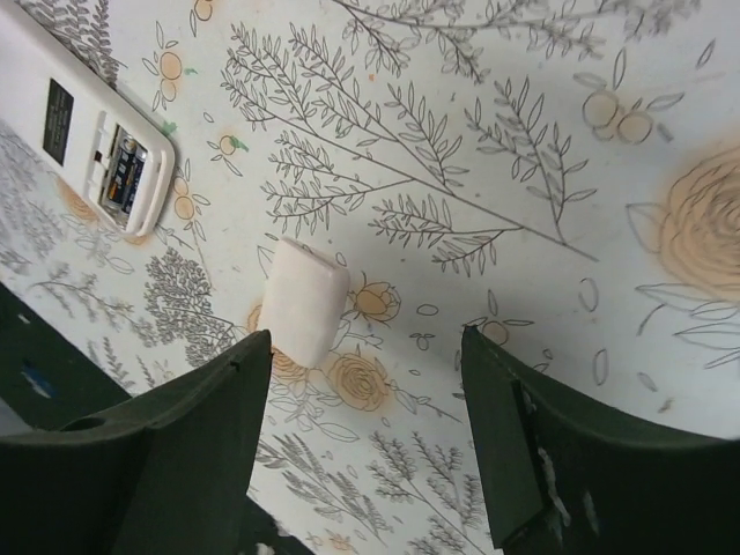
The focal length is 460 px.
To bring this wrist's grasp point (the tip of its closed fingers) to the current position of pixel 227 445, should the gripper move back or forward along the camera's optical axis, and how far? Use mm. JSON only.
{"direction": "back", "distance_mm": 46}

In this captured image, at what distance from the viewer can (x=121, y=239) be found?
0.790 ft

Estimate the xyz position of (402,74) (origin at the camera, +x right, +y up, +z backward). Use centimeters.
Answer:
(1.1, 6.8, -14.8)

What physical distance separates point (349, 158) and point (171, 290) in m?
0.13

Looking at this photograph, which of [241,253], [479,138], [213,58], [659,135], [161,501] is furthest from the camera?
[241,253]

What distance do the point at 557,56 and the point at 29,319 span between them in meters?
0.36

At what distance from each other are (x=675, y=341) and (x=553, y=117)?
7.5 centimetres

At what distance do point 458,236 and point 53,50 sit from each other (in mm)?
201

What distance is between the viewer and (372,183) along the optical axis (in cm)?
16.4

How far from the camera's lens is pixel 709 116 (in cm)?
11.5

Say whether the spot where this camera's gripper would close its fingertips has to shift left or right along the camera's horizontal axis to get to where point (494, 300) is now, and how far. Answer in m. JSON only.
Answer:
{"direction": "right", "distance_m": 0.044}

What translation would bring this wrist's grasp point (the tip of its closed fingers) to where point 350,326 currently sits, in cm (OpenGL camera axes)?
(-0.7, 0.1, -3.8)

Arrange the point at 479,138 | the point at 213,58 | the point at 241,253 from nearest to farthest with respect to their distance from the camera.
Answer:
the point at 479,138 → the point at 213,58 → the point at 241,253

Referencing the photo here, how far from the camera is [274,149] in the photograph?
7.06 inches

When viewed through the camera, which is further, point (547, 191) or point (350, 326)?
point (350, 326)

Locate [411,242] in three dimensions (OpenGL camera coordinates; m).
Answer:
(0.015, 0.014, -0.164)

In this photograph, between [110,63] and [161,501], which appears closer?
[161,501]

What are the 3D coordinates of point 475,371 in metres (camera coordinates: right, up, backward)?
(0.030, -0.025, -0.130)

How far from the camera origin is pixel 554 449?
0.07 m

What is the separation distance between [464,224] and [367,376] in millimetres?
77

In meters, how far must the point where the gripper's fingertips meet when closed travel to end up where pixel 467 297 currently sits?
0.04

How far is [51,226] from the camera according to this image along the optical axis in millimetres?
269

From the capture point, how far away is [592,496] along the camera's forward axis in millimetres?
62

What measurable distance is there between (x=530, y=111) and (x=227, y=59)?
0.389ft

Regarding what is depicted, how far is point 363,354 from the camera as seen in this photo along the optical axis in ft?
0.62

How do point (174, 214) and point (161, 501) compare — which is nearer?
point (161, 501)

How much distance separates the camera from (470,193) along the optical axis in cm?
14.9
